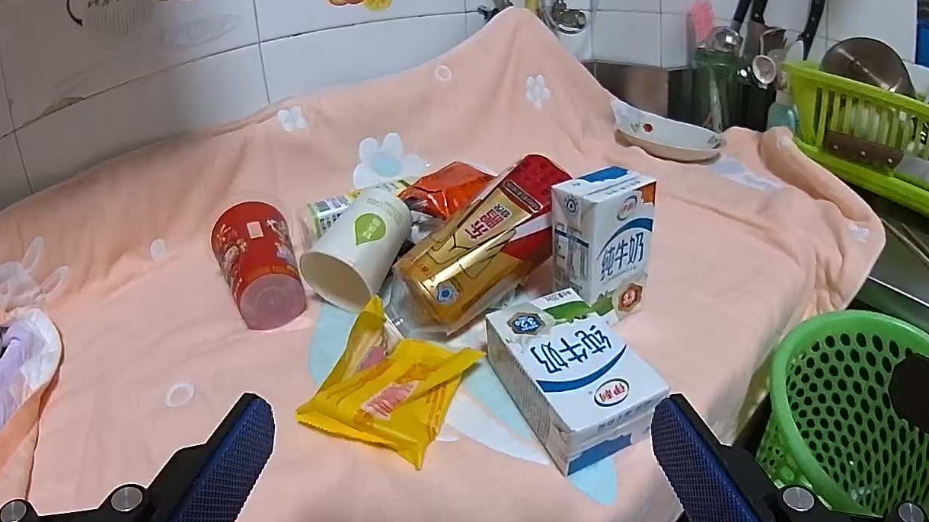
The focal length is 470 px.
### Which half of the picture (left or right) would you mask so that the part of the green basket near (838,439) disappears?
Right

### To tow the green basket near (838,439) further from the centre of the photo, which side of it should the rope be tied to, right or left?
Right

